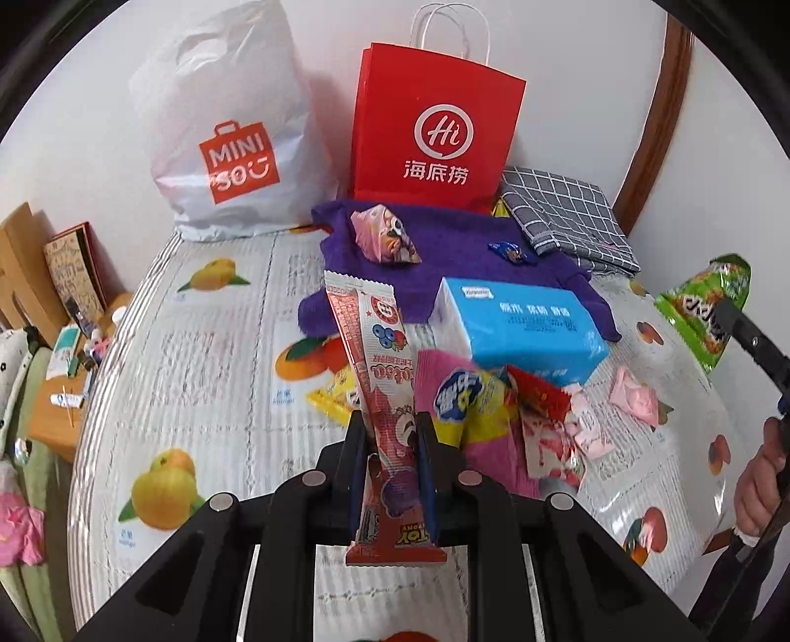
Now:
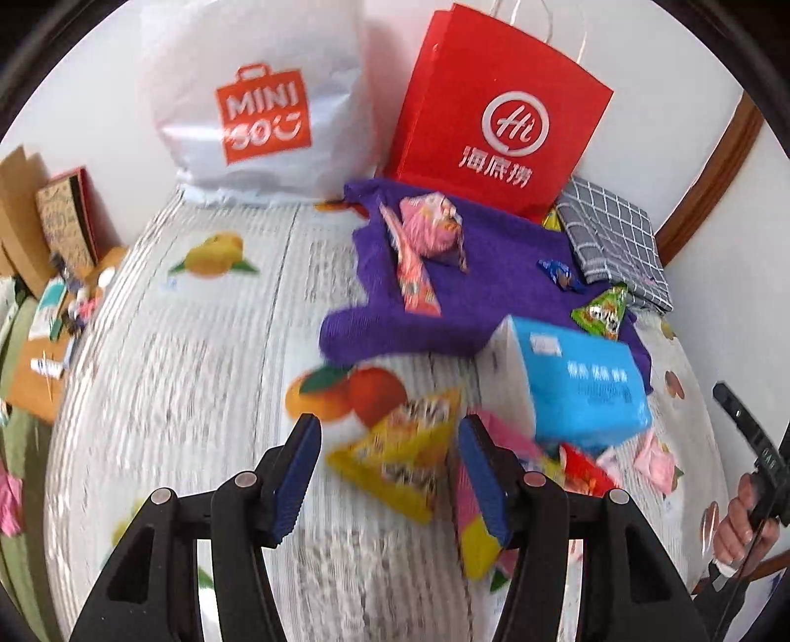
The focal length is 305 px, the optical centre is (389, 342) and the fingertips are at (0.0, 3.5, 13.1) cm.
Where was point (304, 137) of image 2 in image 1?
[273, 175]
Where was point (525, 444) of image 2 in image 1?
[466, 364]
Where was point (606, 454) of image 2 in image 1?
[570, 387]
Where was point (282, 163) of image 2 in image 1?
[259, 198]
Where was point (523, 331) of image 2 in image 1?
[456, 285]
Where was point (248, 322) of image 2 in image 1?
[244, 316]
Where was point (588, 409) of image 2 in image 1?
[525, 335]
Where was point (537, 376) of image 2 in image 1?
[470, 314]
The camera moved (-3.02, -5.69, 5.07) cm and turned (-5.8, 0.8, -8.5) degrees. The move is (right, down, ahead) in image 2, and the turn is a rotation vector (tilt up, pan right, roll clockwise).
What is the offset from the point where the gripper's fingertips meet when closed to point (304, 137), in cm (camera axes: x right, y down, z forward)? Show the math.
Same point in image 1: (273, 175)
Lens distortion: too large to triangulate
Estimated depth ≈ 23.1 cm
Right of the camera ≈ -8.0 cm
Down from the camera ≈ -19.3 cm
From the fingertips = (right, down, depth) - fingertips = (-8.0, -19.3, 23.1) - (0.0, 3.5, 13.1) = (-8.0, -22.8, 10.0) cm
Between the fingers? no
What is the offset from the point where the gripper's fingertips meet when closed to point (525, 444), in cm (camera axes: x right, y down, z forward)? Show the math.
Same point in image 1: (466, 364)
Lens distortion: too large to triangulate
Estimated depth ≈ 15.2 cm
Right of the camera ≈ 7.6 cm
Down from the camera ≈ 5.7 cm
From the fingertips = (right, down, depth) - fingertips = (7.6, 5.7, 15.2) - (0.0, 3.5, 13.1) = (7.6, 2.2, 2.1) cm
Between the fingers? no
